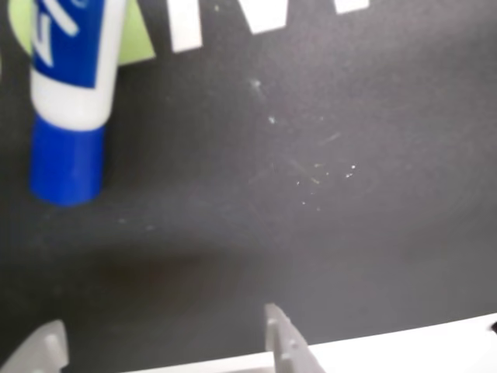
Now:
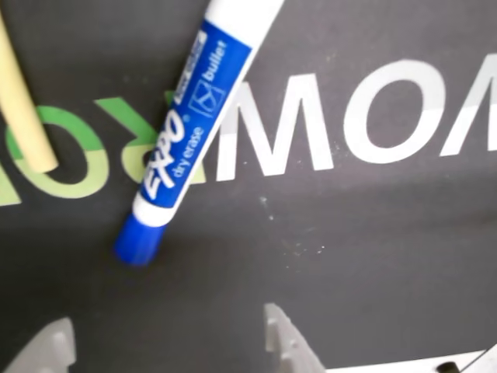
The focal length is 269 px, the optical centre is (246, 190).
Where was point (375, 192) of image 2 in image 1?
[439, 54]
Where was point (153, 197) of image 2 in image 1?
[50, 64]
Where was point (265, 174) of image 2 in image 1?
[253, 30]
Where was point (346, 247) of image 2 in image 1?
[389, 163]
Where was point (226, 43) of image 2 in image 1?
out of view
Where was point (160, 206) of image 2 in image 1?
[70, 82]
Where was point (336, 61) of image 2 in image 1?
out of view
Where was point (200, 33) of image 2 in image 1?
out of view
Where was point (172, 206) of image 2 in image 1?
[92, 85]
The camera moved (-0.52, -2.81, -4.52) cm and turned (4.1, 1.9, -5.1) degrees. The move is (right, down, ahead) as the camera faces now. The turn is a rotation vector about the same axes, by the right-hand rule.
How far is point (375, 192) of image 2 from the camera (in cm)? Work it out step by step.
In image 1: (439, 54)
Lens distortion: small
Without the rotation = (439, 54) rotated by (-4.1, -1.9, 5.1) degrees = (430, 96)
Shift in y = 96 - 192 = -96 px
Pixels from centre = 96 - 190 = -94 px
Depth = (focal length * move down - pixels from centre * move ahead) / shift = (269 * (-2.81) - (-94) * (-4.52)) / (-96) = (-755.89 - 424.88) / (-96) = -1180.77 / (-96) = 12.3 cm
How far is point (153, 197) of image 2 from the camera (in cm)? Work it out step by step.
In image 1: (50, 64)
Lens distortion: small
Without the rotation = (50, 64) rotated by (-4.1, -1.9, 5.1) degrees = (54, 67)
Shift in y = 67 - 197 = -130 px
Pixels from centre = 67 - 190 = -123 px
Depth = (focal length * move down - pixels from centre * move ahead) / shift = (269 * (-2.81) - (-123) * (-4.52)) / (-130) = (-755.89 - 555.96) / (-130) = -1311.85 / (-130) = 10.1 cm
